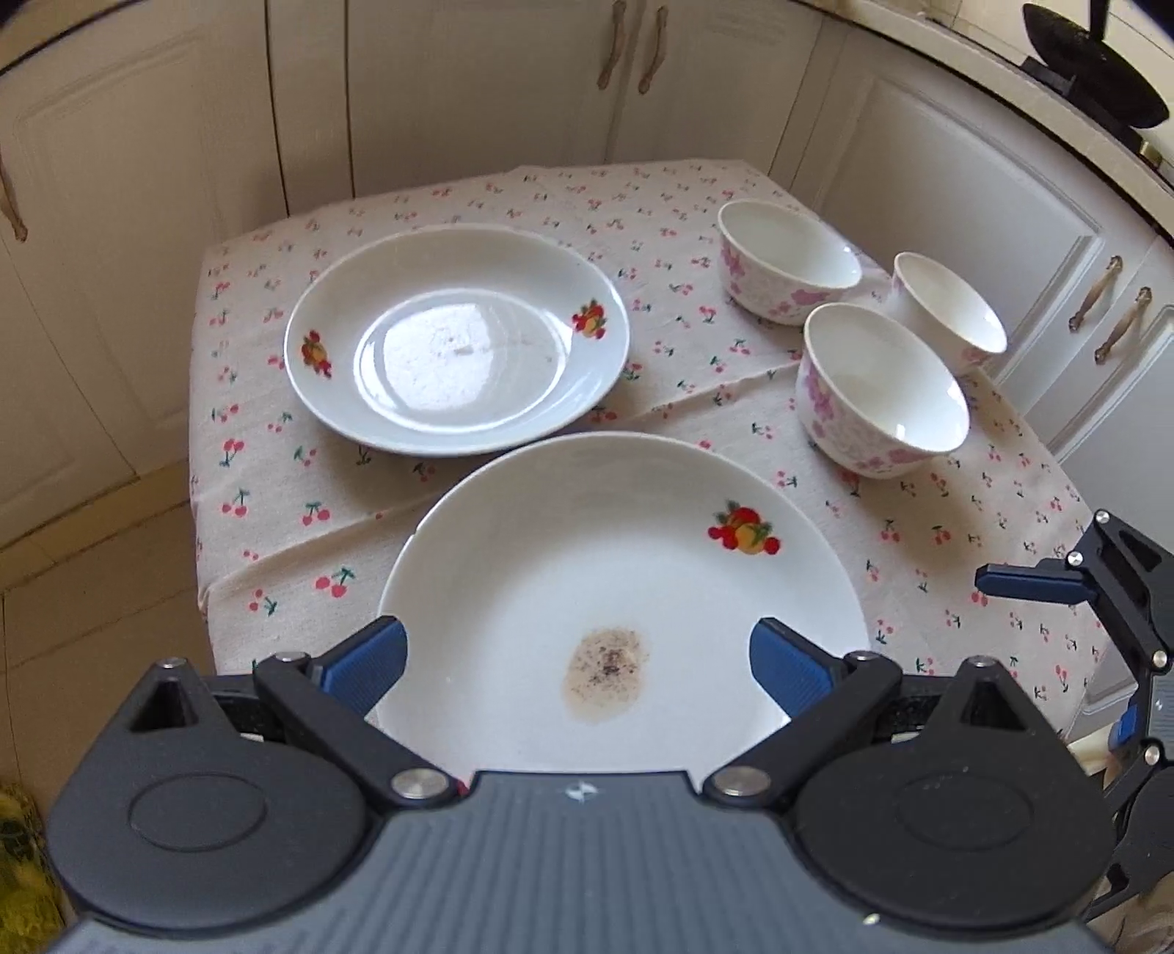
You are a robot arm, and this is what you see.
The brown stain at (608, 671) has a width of 3.1 cm.
